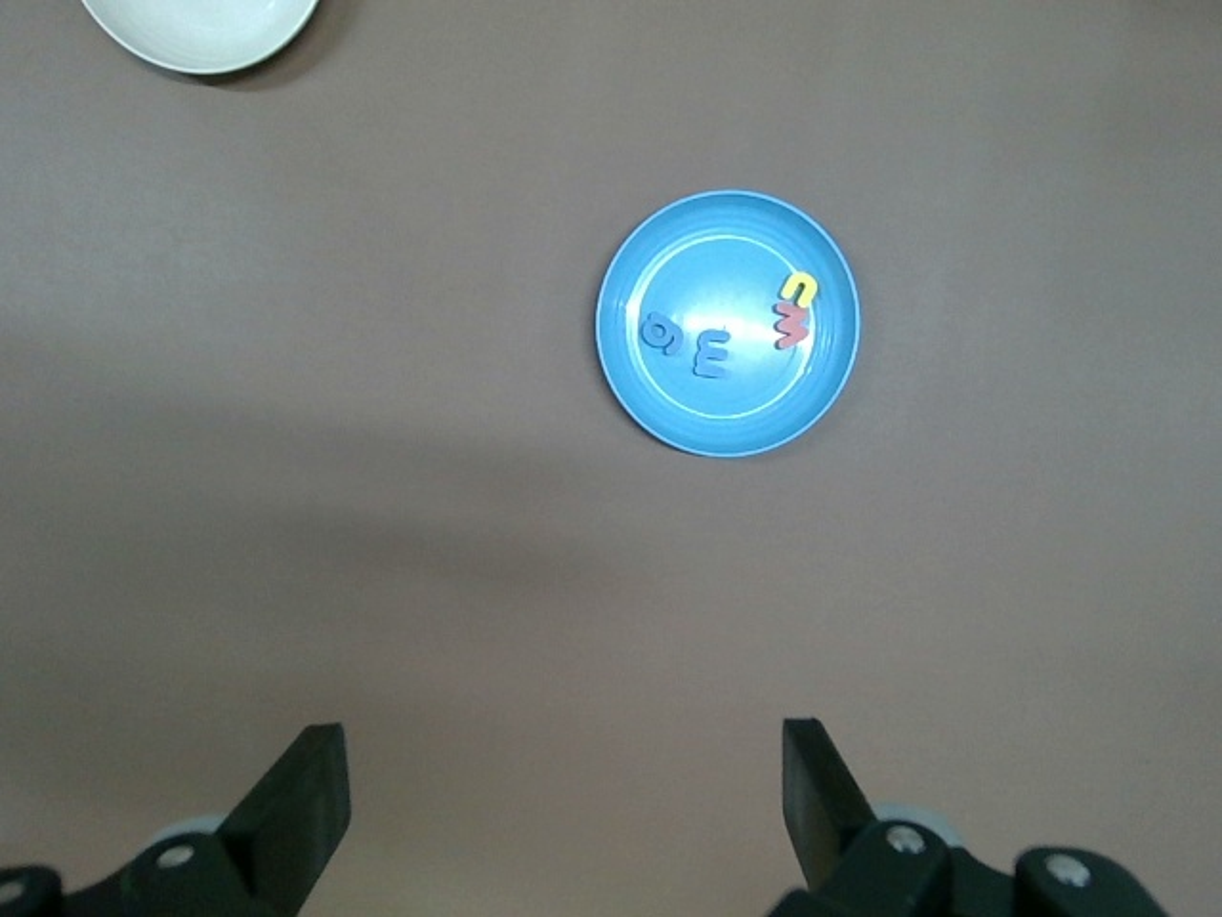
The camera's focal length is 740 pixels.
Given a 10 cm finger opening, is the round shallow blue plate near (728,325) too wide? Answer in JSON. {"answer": true}
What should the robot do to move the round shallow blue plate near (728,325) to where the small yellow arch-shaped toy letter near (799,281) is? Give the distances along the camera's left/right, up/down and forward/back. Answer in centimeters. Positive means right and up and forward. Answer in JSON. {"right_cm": 5.2, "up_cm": 3.2, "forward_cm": -0.8}
